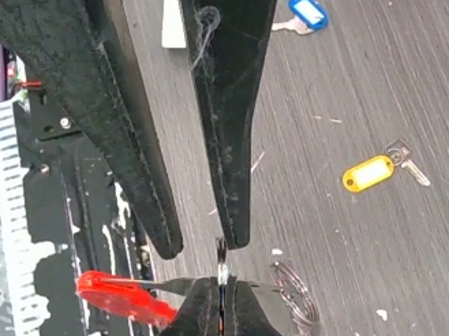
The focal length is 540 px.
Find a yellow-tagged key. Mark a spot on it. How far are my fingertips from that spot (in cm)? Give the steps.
Where the fingertips would meet: at (222, 290), depth ≈ 14.9 cm
Yellow-tagged key: at (378, 168), depth ≈ 48.9 cm
Ahead = object depth - fingertip depth = 48.9 - 14.9 = 34.0 cm
Right of the fingertips ≈ 13.8 cm
Down from the fingertips ≈ -7.0 cm
Total distance = √(ahead² + right² + down²) = √(34.0² + 13.8² + (-7.0)²) = 37.4 cm
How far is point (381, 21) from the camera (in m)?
0.529
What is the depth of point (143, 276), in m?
0.495
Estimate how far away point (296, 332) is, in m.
0.467
